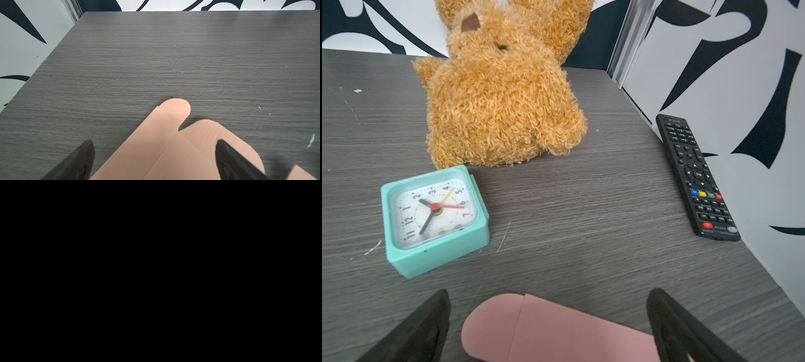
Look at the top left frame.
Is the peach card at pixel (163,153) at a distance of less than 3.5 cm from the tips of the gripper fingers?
no
